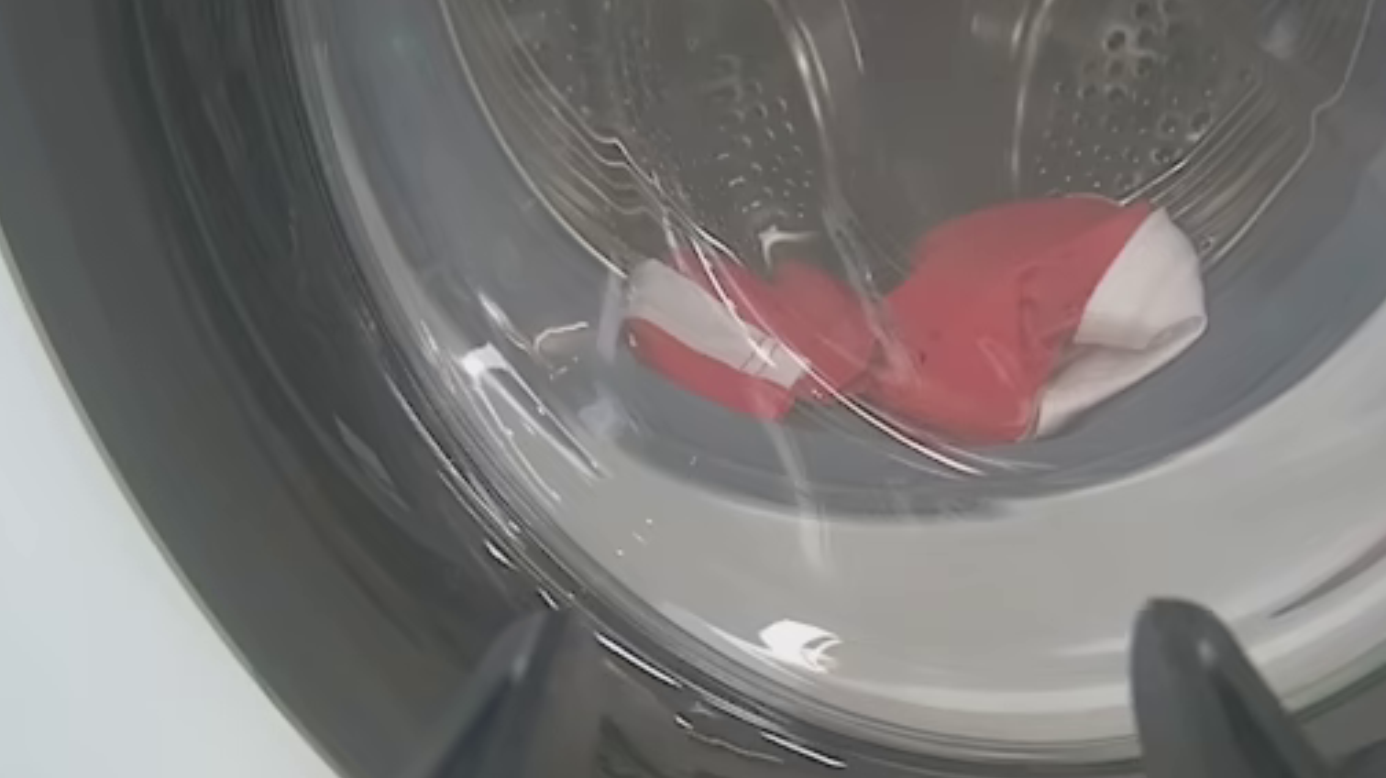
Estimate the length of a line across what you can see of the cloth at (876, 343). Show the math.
Real span ≈ 18.0 cm
Edges: (669, 378), (1204, 290)
Span in pixels = √((1204 - 669)² + (378 - 290)²) = 542 px
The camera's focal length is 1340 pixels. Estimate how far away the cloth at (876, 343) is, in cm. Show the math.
Depth = focal length · real span / span in pixels = 1340 · 18.0 / 542 = 44.5 cm
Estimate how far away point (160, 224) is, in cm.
35.5
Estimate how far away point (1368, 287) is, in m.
0.403
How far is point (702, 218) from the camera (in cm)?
43.9
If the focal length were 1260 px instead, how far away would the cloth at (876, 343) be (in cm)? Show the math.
Depth = focal length · real span / span in pixels = 1260 · 18.0 / 542 = 41.8 cm
